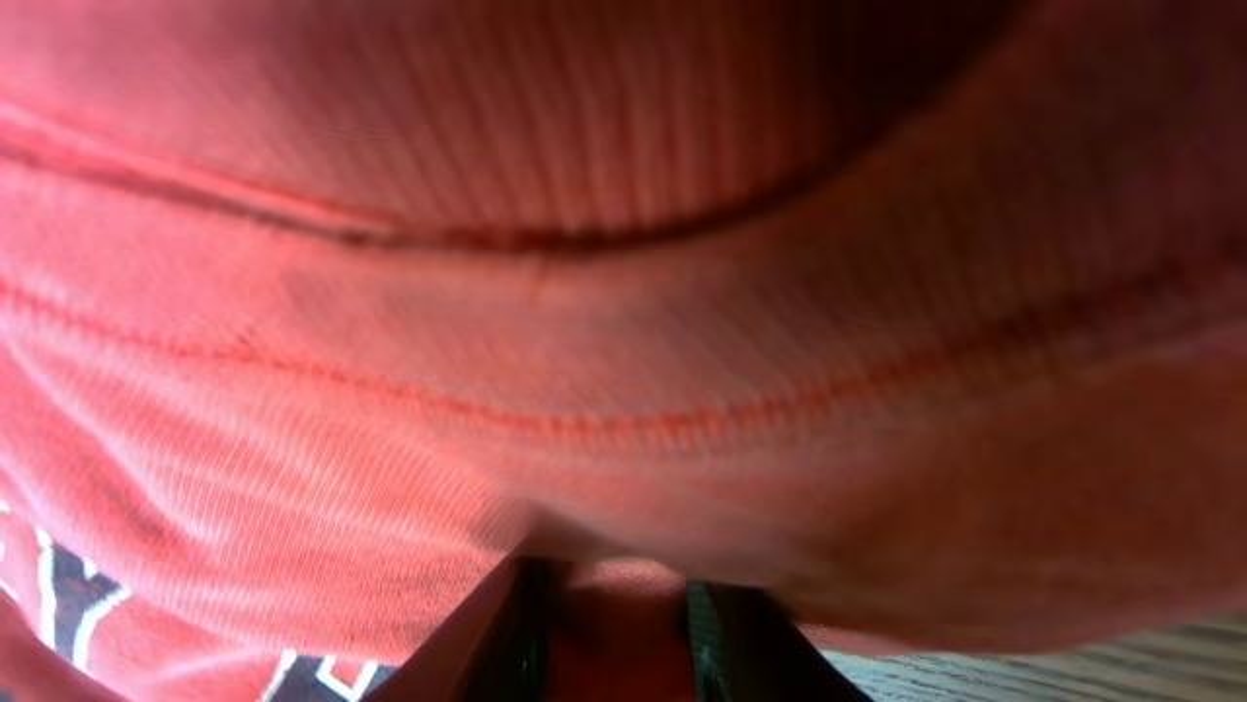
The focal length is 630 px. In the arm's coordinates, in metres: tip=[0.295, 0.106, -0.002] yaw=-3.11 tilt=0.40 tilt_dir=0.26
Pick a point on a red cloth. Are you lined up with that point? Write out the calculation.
Red cloth: pixel (425, 324)
Going straight down, the gripper lands at: (616, 580)
Error right in the picture ~ -0.020 m
Error up in the picture ~ 0.044 m
Picture right, in the arm's axes = (cos(yaw), sin(yaw)) = (cos(-3.11), sin(-3.11)) = (-1.000, -0.032)
Picture up, in the arm's axes = (-sin(yaw), cos(yaw)) = (0.032, -1.000)
Move = error right * picture right + error up * picture up = -0.020 * (-1.000, -0.032) + 0.044 * (0.032, -1.000) = (0.021, -0.043) m
Goal = tip + move = (0.295, 0.106) + (0.021, -0.043) = (0.316, 0.063) m
Distance to move = sqrt(0.021**2 + (-0.043)**2) = 0.048 m
Lined up (within 0.02 m)? 0.048 >= 0.02, so no
